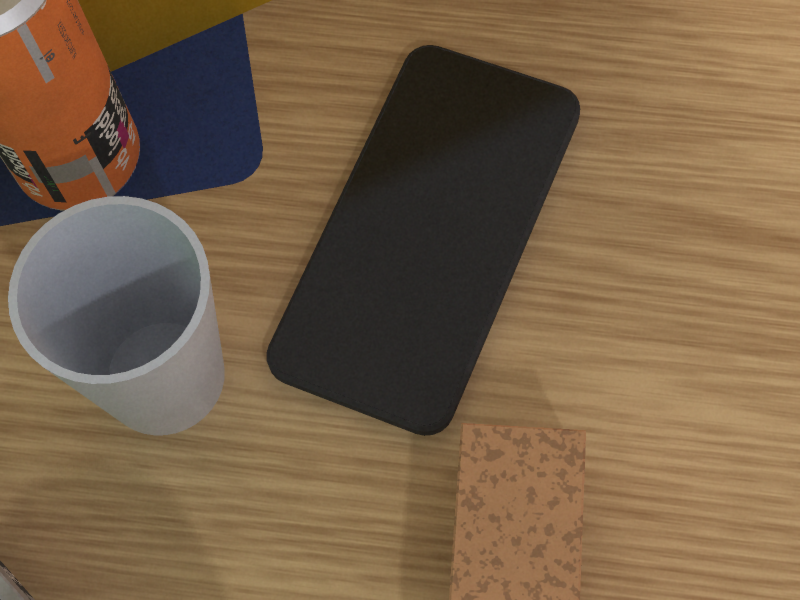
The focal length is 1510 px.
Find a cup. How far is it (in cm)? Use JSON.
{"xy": [122, 312], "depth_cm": 57.1}
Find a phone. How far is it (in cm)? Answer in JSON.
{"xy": [424, 240], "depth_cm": 58.8}
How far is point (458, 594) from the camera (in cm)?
50.0
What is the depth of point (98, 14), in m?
0.60
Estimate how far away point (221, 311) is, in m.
0.59
